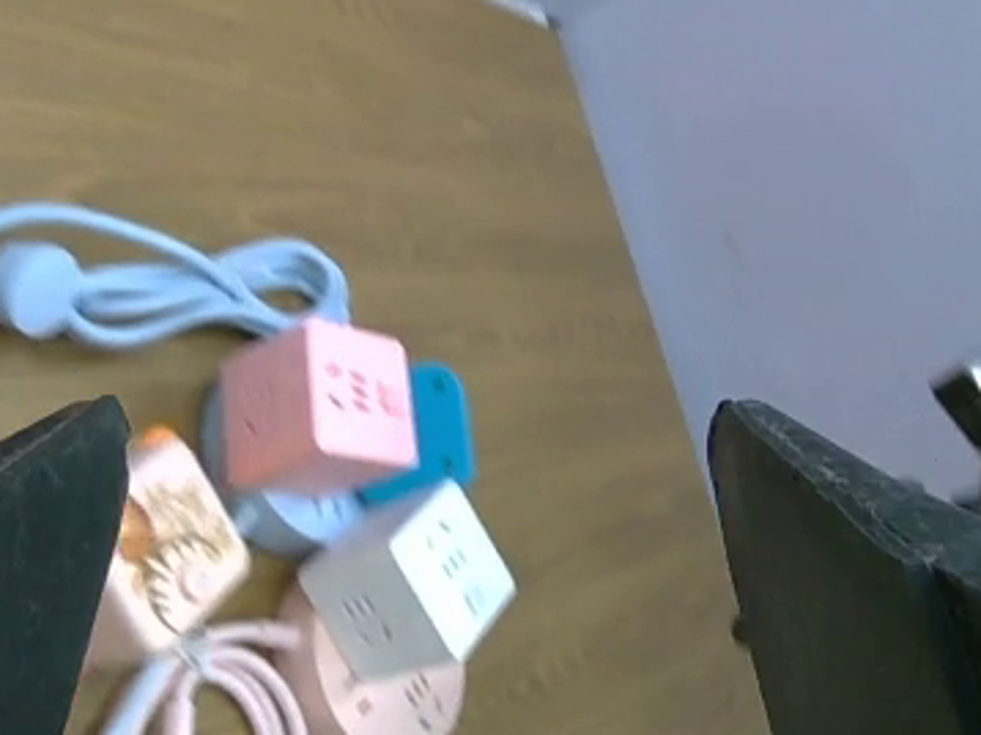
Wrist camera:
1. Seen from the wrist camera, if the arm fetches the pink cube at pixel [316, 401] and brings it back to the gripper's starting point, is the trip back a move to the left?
No
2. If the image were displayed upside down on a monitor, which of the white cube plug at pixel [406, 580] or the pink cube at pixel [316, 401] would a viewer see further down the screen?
The pink cube
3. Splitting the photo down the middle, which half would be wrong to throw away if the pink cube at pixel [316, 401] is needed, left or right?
Left
